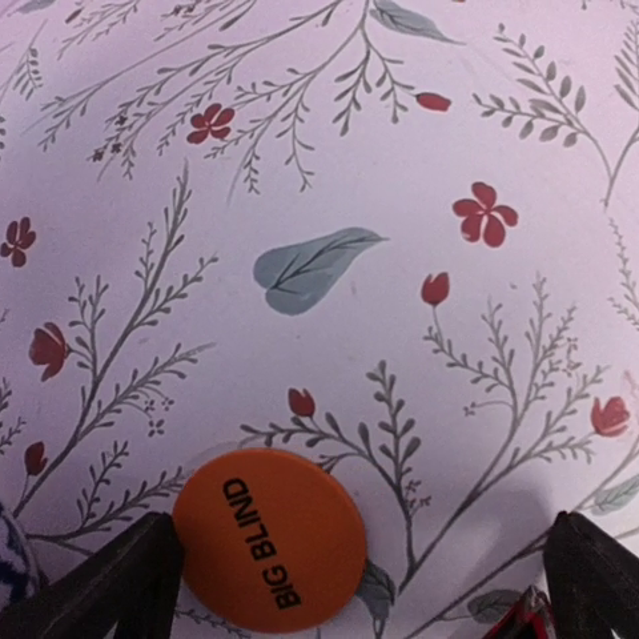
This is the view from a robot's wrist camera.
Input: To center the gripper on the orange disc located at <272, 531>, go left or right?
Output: left
